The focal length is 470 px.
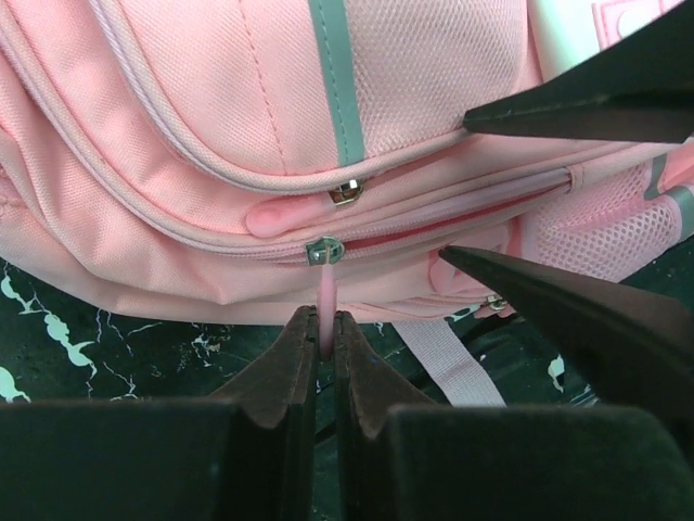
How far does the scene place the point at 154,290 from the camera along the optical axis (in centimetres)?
16.4

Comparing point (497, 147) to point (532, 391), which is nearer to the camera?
point (497, 147)

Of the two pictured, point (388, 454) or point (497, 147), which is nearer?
point (388, 454)

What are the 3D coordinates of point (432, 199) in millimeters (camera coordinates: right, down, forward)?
(31, -22, 173)

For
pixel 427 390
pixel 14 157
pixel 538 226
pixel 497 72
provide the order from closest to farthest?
pixel 14 157, pixel 497 72, pixel 538 226, pixel 427 390

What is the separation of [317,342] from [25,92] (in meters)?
0.110

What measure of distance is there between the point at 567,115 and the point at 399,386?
0.084 m

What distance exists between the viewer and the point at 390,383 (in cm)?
8.7

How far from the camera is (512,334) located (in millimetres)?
276

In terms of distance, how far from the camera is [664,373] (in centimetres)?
8.6

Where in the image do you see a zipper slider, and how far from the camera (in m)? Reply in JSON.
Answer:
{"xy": [323, 250], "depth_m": 0.159}

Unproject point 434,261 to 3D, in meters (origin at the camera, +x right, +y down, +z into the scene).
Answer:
(0.037, 0.000, 0.199)

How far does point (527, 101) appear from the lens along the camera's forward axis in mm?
131

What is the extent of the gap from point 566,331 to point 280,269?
0.314 ft

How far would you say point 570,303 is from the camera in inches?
4.47

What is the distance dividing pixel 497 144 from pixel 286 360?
0.120 meters

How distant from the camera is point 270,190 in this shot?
14.4 centimetres

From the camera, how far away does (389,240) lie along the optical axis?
0.569 feet
